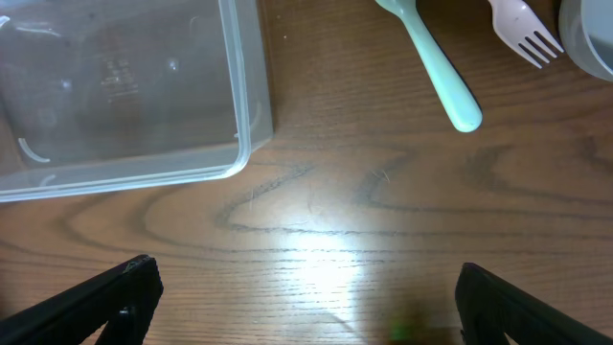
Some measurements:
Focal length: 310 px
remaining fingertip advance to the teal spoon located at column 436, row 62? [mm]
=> Around 181 millimetres.
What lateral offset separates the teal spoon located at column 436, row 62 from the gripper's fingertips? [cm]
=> 10.1 centimetres to the right.
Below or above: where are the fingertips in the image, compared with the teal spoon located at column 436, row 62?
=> Below.
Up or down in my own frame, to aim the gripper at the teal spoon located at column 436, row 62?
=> Up.
